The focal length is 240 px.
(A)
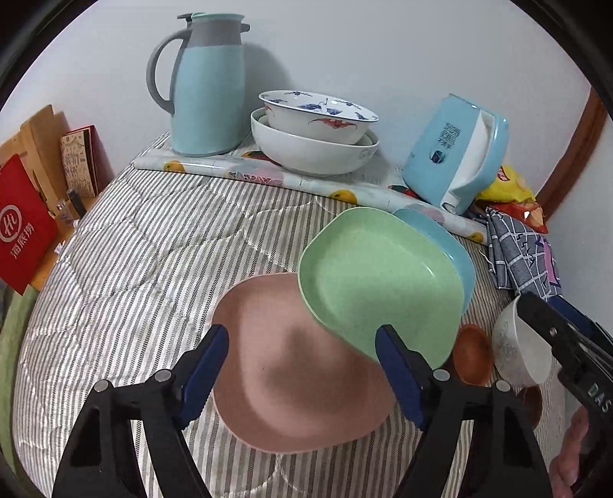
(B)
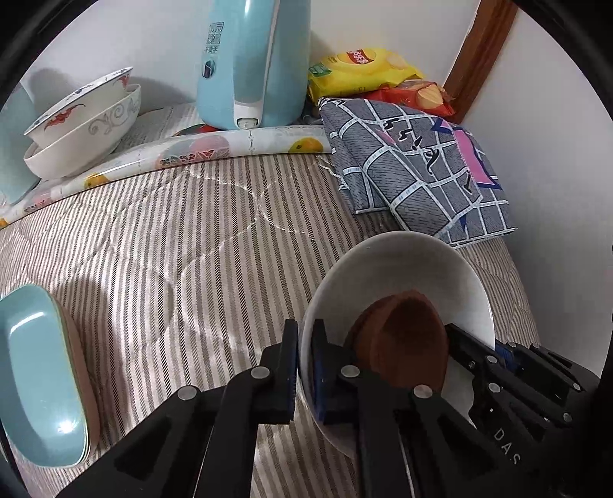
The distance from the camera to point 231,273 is 0.17 m.
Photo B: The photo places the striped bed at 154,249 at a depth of 0.17 m.
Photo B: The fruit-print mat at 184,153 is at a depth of 0.20 m.
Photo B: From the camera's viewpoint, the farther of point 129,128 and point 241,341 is point 129,128.
